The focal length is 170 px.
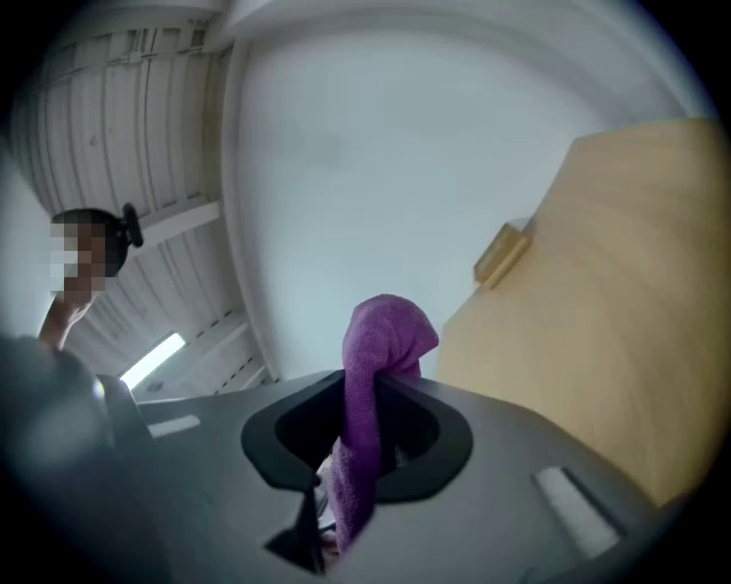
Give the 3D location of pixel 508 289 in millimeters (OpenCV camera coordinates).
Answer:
(445, 15, 445)

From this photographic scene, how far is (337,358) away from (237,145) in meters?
1.948

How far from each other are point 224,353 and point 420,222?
3.014 metres

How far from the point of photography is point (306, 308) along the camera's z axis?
54.07 inches

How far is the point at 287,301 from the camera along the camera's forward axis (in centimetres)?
147.4

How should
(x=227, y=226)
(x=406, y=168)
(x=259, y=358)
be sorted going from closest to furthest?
(x=406, y=168) → (x=227, y=226) → (x=259, y=358)

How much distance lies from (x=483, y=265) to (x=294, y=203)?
97.6 cm

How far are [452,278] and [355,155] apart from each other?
0.673 metres

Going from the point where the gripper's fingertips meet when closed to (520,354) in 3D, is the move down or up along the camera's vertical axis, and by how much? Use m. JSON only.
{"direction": "down", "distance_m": 0.099}

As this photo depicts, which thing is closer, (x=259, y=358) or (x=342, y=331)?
(x=342, y=331)

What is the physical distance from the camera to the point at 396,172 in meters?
0.597

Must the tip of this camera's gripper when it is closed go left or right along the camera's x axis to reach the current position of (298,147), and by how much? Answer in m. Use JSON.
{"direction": "left", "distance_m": 0.322}

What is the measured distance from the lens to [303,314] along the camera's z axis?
145.1 cm

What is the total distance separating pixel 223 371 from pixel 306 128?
10.978ft

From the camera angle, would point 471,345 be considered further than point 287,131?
No

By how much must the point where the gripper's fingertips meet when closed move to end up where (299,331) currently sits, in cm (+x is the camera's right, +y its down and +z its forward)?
(-65.3, 42.6, 155.7)

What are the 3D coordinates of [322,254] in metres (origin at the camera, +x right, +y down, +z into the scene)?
(-0.248, -0.174, 0.995)

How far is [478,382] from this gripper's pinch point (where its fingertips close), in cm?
44.5

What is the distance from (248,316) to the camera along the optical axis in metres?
1.881

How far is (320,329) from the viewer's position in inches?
56.76

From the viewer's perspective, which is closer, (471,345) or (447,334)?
(471,345)

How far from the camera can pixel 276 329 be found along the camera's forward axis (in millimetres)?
1963

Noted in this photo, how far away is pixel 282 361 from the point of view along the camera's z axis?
262.9 centimetres

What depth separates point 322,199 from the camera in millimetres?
800

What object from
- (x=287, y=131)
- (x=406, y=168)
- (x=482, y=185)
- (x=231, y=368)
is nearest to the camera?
(x=482, y=185)

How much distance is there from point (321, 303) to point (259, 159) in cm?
105.7

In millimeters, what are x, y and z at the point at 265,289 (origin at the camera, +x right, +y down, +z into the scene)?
(-975, 48, 1566)
